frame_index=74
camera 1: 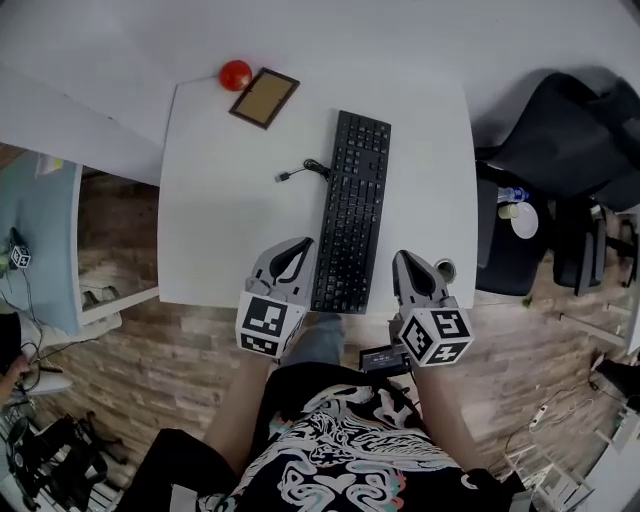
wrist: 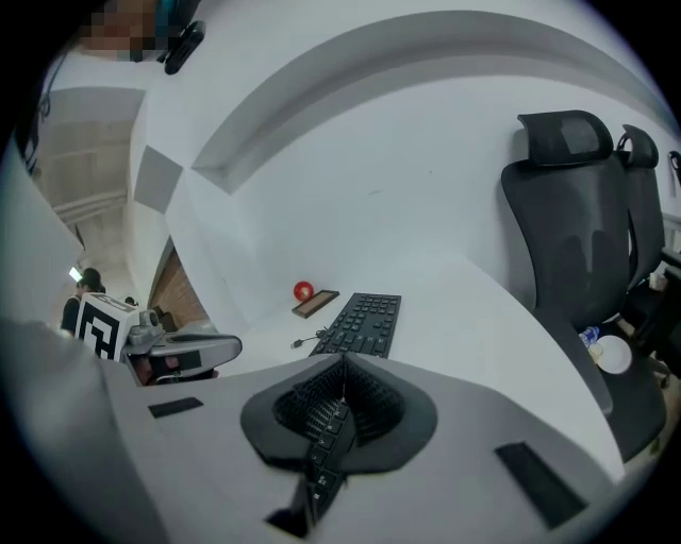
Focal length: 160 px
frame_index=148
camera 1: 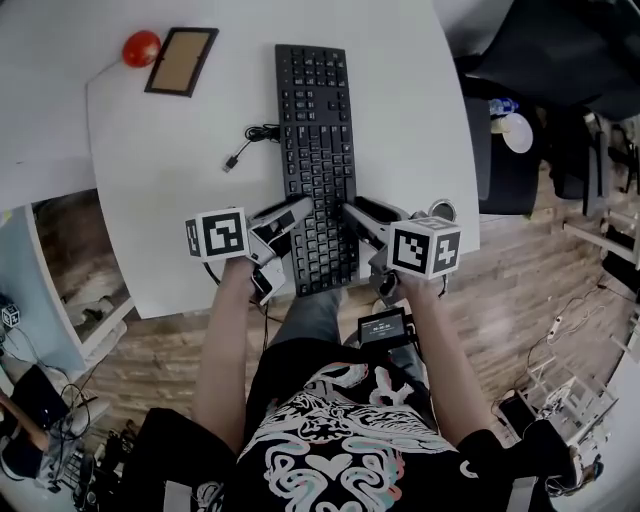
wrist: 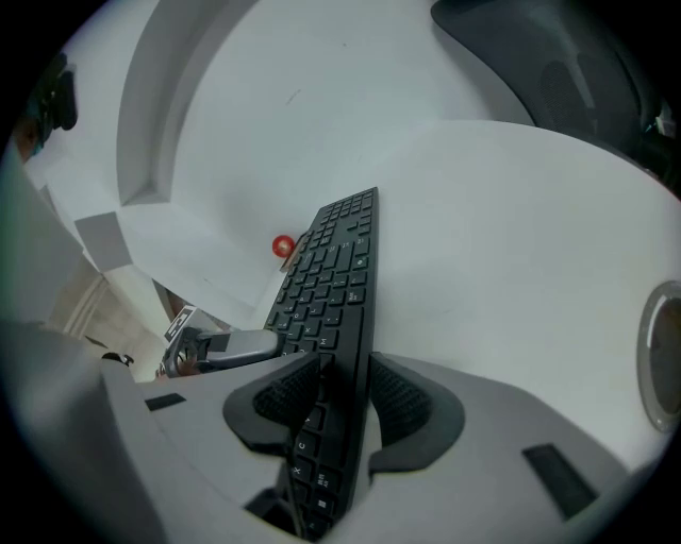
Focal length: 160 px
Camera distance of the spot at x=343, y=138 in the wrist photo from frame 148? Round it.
About 34 cm
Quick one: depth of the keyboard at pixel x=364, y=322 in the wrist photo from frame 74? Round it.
About 32 cm
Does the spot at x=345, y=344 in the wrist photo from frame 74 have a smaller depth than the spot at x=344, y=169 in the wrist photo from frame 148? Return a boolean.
True
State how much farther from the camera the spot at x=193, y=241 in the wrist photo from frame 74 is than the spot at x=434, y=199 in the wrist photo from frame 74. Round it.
About 15 cm
